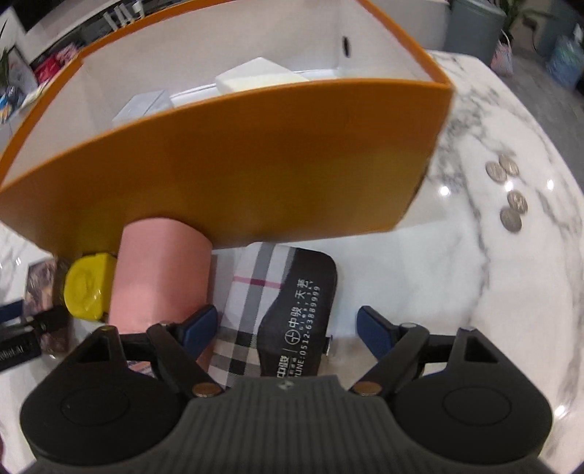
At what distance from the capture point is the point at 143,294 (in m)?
0.124

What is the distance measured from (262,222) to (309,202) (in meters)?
0.032

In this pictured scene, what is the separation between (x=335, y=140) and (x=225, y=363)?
0.123 m

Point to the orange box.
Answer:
(237,175)

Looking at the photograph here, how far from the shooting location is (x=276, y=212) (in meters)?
0.145

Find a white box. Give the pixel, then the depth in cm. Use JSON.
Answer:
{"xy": [255, 78], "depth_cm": 21.2}

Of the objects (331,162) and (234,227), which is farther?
(234,227)

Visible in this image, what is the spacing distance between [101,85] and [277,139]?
0.279 m

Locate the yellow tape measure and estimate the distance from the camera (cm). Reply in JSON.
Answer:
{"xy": [85, 287], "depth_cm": 16.6}

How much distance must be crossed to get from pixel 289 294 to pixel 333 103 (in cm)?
9.9

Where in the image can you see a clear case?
(142, 104)

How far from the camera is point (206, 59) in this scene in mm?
217

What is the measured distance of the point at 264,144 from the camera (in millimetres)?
98

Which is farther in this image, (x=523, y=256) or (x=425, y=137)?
(x=523, y=256)

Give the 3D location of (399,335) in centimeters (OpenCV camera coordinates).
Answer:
(4.0, 3.3, 9.1)

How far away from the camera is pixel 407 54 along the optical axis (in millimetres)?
99

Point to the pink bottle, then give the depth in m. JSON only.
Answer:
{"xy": [160, 269], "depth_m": 0.129}

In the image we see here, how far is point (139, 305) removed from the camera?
12.3 cm

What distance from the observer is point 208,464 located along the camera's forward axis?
0.111 ft

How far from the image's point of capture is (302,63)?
231mm

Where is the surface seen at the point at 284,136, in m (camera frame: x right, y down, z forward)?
(-0.002, -0.040, 0.095)
